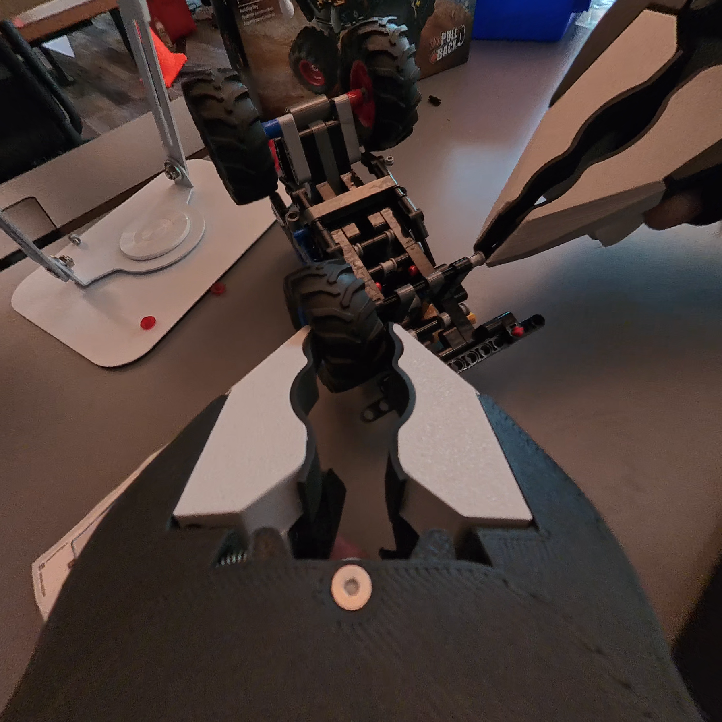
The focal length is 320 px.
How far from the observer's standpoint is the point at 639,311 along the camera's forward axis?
0.668 feet

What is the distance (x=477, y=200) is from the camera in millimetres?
273

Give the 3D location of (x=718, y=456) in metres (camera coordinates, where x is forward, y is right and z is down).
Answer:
(0.160, 0.172, 0.045)

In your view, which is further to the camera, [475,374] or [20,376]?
[20,376]

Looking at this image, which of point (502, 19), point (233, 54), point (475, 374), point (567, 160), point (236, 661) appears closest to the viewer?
point (236, 661)

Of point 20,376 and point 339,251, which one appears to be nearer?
point 339,251

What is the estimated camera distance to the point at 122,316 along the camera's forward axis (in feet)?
0.802

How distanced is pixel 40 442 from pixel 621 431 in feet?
1.110

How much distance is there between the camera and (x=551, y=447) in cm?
16.9

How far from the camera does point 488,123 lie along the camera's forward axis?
1.077 feet

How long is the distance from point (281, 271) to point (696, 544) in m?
0.280

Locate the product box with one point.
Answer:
(344, 30)

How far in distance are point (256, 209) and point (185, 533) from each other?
0.297 metres

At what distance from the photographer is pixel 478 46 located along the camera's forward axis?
0.423 meters

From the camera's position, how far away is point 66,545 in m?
0.168

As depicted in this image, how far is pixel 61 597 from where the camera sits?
0.050 m

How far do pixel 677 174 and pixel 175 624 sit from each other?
0.185m

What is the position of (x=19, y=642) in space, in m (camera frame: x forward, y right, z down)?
(0.149, -0.161, 0.132)
